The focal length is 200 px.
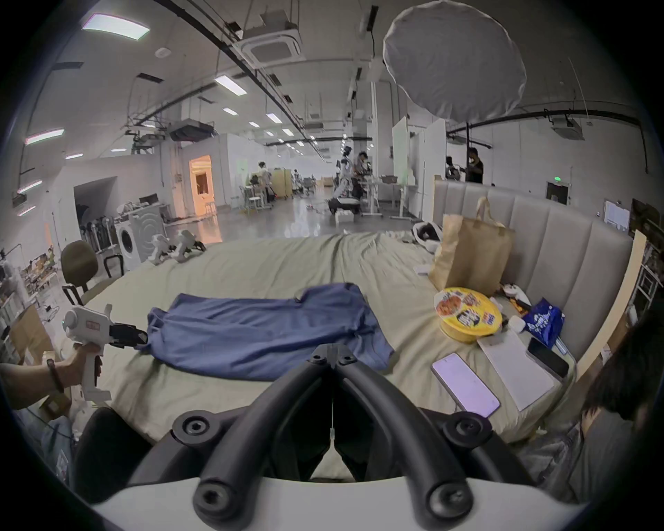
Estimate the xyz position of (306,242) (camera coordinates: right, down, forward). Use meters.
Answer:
(-0.143, -0.130, 1.079)

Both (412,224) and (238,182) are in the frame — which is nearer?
(412,224)

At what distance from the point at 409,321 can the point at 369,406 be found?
0.46 metres

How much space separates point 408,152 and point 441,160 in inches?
54.93

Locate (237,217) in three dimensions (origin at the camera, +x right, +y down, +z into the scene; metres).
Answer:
(-2.670, -1.369, 5.063)

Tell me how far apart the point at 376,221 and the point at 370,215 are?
22.50 inches

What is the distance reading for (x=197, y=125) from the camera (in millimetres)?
4581

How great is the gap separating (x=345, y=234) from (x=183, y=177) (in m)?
8.36

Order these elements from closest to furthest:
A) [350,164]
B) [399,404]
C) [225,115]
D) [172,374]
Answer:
[399,404]
[172,374]
[350,164]
[225,115]

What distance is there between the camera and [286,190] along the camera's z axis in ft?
22.61

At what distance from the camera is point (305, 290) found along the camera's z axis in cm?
57.5

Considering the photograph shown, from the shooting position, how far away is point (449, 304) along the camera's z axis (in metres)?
0.44

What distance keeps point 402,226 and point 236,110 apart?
25.664ft

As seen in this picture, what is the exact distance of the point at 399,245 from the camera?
97.3 cm

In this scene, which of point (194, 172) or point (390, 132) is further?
point (194, 172)

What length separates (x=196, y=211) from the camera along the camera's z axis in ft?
20.56

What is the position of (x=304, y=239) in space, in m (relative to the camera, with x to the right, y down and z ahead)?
(-0.157, -0.152, 1.122)

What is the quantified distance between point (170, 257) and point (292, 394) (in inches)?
55.73

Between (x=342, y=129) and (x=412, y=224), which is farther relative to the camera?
(x=342, y=129)

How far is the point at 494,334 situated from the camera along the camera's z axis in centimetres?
36.8

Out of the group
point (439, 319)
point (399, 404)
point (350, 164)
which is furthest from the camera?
point (350, 164)

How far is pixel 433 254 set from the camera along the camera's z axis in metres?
0.84

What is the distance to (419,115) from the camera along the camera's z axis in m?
5.14
